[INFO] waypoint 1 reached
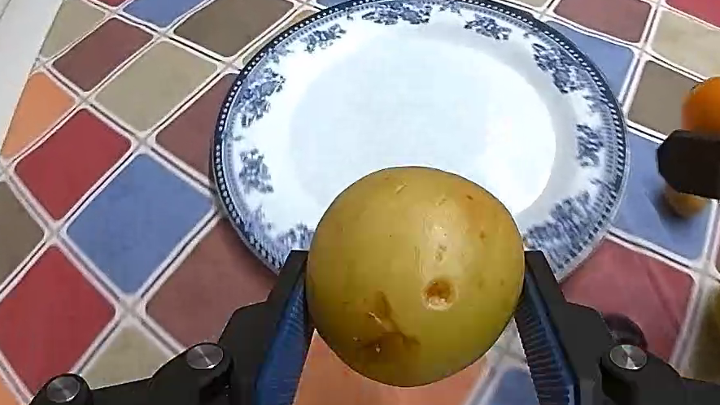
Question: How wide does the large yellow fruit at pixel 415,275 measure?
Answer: about 0.043 meters

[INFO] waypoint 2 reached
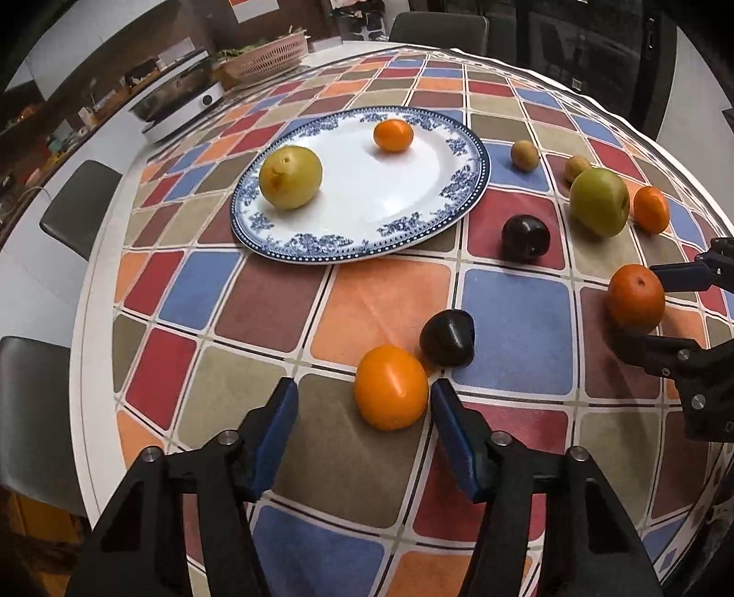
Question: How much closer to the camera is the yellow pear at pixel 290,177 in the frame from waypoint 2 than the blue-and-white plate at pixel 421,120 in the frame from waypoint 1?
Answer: 0.103 meters

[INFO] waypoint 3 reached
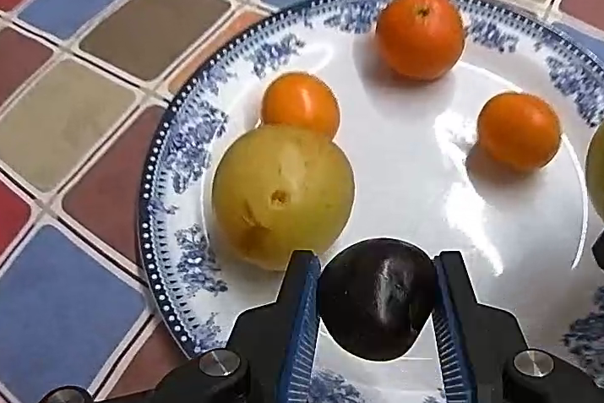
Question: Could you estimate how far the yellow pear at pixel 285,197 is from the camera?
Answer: about 0.153 meters

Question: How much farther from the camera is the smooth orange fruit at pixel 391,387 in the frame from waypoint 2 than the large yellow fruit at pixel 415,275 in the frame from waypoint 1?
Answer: 0.022 meters

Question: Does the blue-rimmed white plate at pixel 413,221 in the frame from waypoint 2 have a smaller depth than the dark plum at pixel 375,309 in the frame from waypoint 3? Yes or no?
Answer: no

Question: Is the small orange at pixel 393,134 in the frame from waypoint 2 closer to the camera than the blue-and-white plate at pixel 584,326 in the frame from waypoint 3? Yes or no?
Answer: no

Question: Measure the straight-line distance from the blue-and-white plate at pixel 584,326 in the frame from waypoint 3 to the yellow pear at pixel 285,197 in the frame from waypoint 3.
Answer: about 0.113 meters

